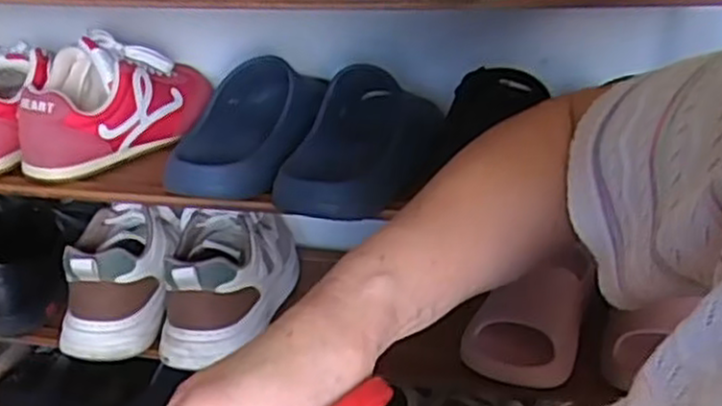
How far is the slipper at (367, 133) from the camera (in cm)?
67.9
